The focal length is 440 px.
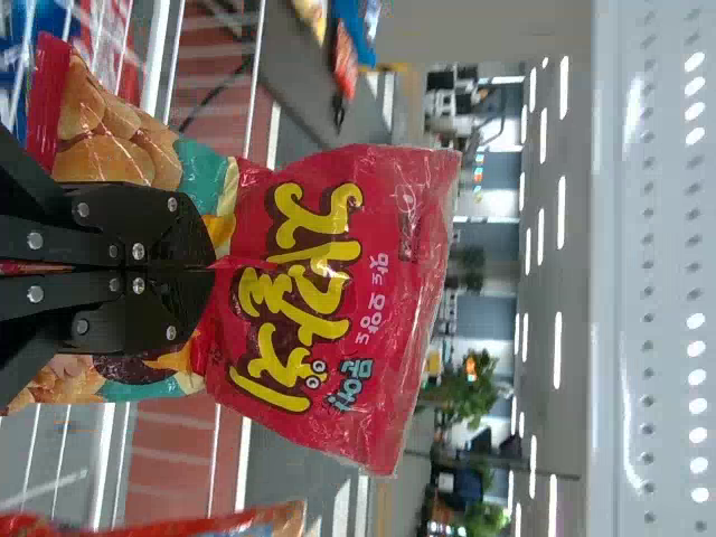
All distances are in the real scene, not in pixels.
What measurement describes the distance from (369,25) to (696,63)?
1.329 metres

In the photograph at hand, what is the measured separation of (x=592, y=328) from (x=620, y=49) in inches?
6.96

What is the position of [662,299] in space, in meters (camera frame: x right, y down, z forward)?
(0.171, 0.019, 0.249)

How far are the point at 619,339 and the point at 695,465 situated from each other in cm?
7.4

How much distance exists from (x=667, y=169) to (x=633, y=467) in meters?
0.171

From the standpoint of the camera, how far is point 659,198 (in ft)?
0.843

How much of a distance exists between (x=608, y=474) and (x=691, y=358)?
0.261ft

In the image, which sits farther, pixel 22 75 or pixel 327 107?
pixel 327 107

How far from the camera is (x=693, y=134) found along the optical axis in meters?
0.257

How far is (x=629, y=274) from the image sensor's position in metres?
0.254

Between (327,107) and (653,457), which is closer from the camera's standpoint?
(653,457)

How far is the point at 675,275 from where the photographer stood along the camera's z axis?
0.818ft

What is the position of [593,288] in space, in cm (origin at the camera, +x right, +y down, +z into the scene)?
(13.5, 1.3, 25.6)

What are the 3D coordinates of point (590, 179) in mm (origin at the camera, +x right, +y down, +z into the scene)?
(139, -53, 268)

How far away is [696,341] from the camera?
24.3 cm

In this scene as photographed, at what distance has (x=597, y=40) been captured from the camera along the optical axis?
27.9cm

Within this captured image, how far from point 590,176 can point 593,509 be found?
0.191m

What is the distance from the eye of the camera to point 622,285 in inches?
10.00

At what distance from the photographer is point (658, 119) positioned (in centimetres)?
26.3

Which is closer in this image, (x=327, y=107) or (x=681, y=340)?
(x=681, y=340)

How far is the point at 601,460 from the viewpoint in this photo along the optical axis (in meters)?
0.241
